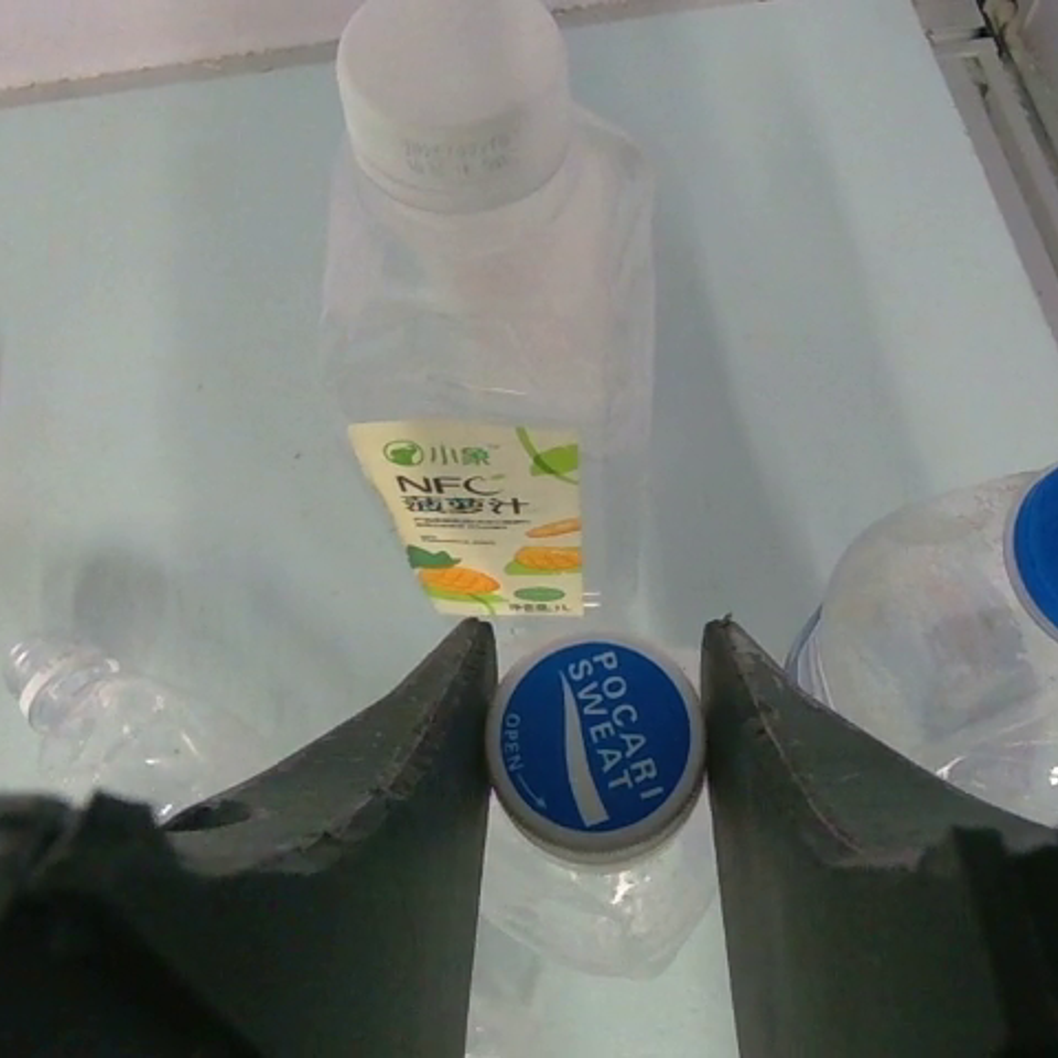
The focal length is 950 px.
If paint floods the photo upward from the bottom, does the bottle cap near column 448, row 65 stay clear of it longer than the small round blue-topped plastic cap near column 591, row 728?
yes
Reading the image from its top edge downward, does the small round blue-topped plastic cap near column 591, row 728 come before the bottle cap near column 448, row 65?
no
